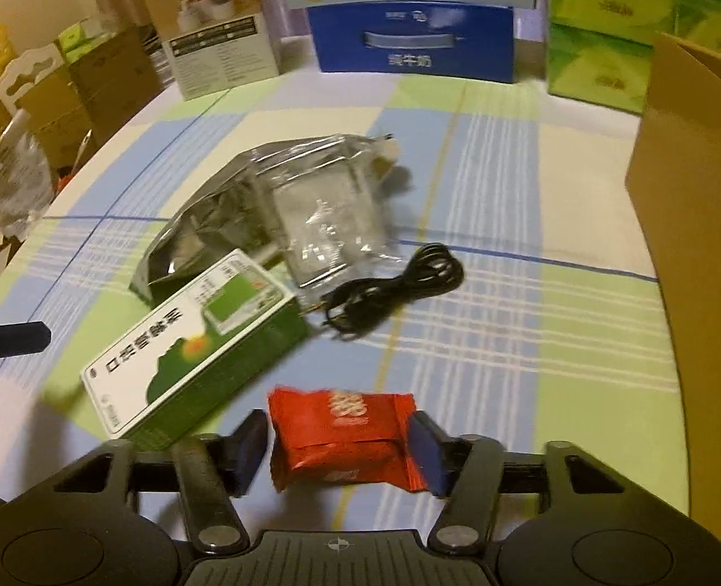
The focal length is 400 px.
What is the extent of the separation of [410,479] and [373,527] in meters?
0.03

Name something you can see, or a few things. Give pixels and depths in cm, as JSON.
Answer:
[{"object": "checked tablecloth", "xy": [583, 327], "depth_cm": 19.3}, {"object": "small red crinkly snack packet", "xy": [345, 438], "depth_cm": 12.7}]

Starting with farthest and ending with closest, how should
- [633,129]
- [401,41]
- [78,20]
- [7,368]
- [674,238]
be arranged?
[78,20]
[401,41]
[633,129]
[7,368]
[674,238]

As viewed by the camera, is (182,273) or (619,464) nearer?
(619,464)

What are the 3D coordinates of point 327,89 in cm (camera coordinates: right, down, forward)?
(-3.4, -22.4, 40.5)

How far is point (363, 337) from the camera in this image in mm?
207

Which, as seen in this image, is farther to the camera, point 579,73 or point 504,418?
point 579,73

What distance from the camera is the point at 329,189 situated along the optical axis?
222 millimetres

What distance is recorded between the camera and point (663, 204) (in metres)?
0.19

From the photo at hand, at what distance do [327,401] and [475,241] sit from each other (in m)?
0.15

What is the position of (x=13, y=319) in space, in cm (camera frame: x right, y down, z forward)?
(-30.1, 1.6, 25.6)

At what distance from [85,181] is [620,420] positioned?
52.7 cm

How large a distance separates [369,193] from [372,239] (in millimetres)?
28

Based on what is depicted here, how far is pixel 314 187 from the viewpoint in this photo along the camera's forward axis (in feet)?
0.73

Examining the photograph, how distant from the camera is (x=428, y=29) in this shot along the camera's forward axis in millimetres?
358

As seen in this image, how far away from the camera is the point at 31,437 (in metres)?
0.18

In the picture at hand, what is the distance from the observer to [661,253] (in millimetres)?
198

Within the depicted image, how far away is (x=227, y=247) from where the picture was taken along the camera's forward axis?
0.732 feet
